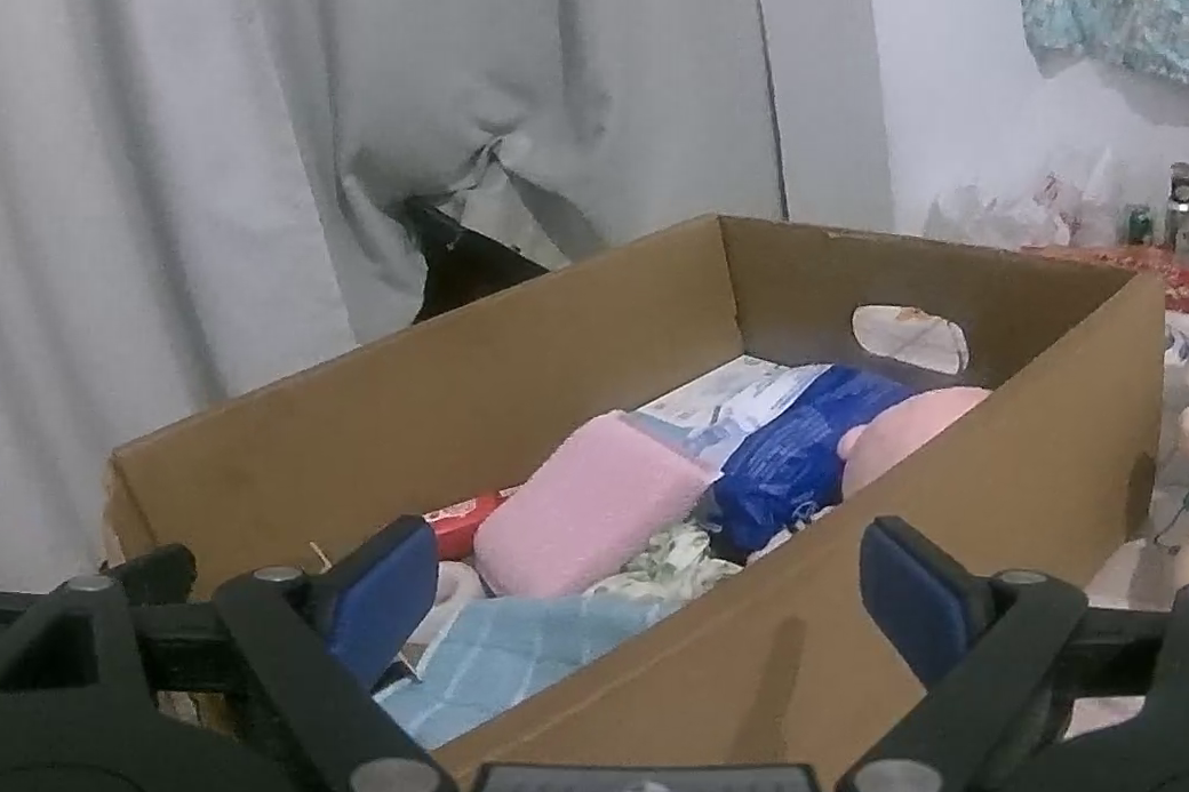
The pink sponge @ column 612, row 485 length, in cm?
10.1 centimeters.
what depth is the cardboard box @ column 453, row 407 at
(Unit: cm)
It's about 43.7 centimeters away.
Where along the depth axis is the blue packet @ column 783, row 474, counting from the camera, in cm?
About 38.6 centimeters from the camera.
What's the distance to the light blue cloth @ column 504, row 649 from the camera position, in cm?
I'd say 33.8 centimeters.
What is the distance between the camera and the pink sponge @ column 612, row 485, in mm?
Around 399 millimeters.
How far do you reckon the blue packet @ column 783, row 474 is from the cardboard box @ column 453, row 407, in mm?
It comes to 171 millimeters.
